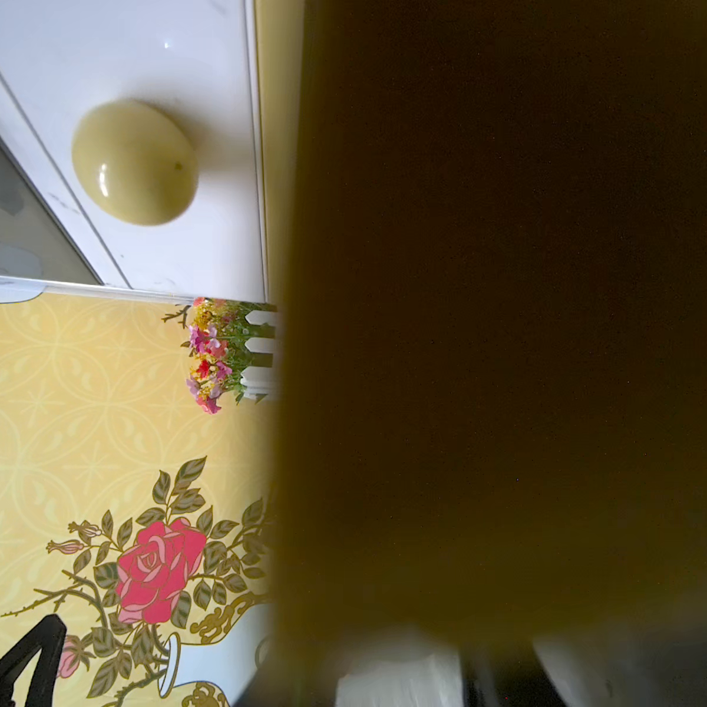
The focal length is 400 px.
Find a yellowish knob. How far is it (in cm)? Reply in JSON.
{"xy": [132, 153], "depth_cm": 9.9}
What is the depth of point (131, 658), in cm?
53.9
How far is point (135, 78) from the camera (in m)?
0.098
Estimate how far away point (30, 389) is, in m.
0.624
